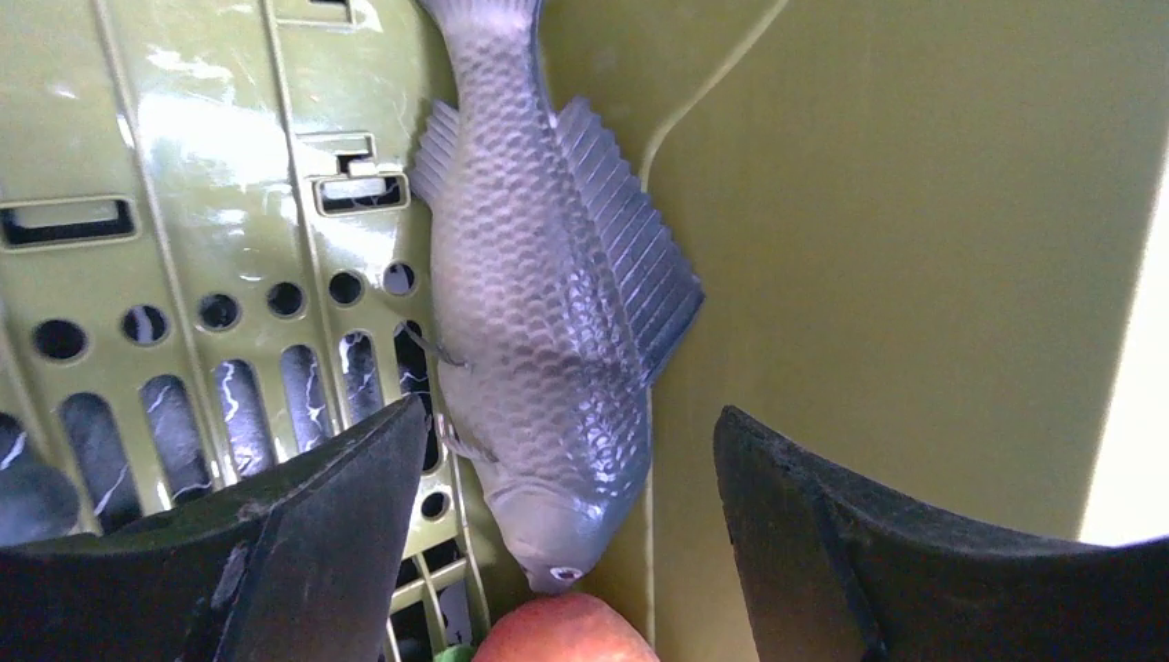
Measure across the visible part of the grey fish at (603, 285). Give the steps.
Real span ≈ 7.2 cm
Endpoints: (433, 302), (697, 276)
Span in pixels = √((697 − 433)² + (302 − 276)²) = 265 px
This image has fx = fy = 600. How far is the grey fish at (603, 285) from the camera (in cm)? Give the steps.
Depth = focal length × real span / span in pixels = 600 × 7.2 / 265 = 16.3 cm
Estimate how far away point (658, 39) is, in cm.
14.4
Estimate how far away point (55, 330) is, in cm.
13.1
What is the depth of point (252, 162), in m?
0.14
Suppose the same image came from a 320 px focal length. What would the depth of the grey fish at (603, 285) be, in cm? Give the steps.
Depth = focal length × real span / span in pixels = 320 × 7.2 / 265 = 8.7 cm
